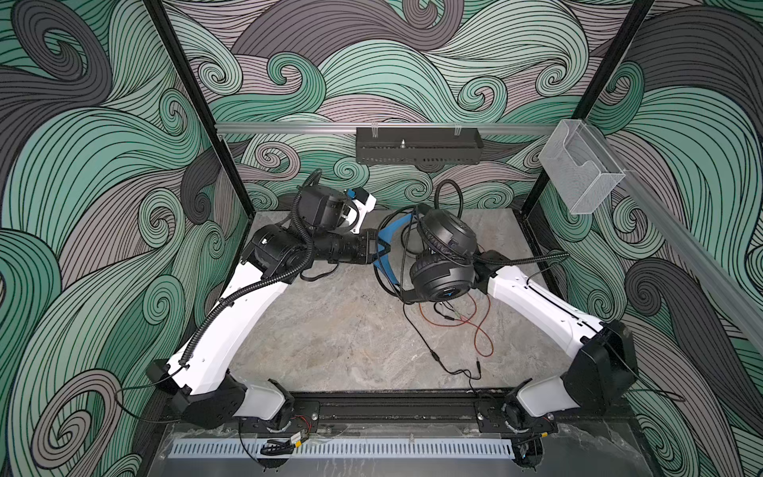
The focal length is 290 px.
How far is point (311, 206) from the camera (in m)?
0.443
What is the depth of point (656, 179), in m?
0.706
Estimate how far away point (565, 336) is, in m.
0.453
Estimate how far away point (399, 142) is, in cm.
92.2
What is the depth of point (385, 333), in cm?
90.0
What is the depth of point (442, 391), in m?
0.818
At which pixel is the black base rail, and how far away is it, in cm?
(487, 413), 74.6 cm
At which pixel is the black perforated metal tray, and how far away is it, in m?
(421, 146), 0.983 m
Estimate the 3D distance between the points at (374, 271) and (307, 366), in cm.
44.2
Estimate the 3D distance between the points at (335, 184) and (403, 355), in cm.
70.6
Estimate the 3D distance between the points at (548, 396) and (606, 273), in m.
0.508
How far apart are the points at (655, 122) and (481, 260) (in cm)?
58.9
